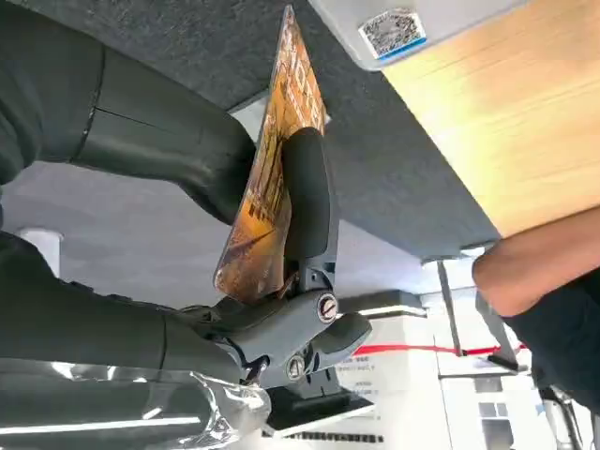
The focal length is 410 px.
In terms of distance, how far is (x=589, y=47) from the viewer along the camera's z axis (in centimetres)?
22.5

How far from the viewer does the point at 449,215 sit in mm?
2715

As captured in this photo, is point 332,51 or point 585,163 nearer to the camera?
point 585,163

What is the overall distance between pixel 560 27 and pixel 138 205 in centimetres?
226.5

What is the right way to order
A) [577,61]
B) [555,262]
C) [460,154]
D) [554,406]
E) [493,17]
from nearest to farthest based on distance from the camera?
[493,17] < [577,61] < [460,154] < [555,262] < [554,406]

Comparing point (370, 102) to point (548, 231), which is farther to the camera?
point (370, 102)

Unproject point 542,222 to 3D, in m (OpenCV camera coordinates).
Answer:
(0.302, -0.003, 0.516)

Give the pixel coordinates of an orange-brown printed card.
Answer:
(269,187)

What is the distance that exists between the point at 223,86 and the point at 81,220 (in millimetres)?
1539

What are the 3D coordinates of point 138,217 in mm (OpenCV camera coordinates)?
(-969, -48, 2384)

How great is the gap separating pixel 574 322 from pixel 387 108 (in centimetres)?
107.4

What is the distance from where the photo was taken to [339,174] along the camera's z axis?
2029mm

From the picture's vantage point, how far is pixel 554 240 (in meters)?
0.515

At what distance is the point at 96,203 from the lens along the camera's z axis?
2.168 m

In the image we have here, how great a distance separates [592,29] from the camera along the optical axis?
0.213 metres

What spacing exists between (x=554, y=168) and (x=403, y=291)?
5320 millimetres

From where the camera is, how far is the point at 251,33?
1125mm

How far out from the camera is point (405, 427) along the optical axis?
5250 mm
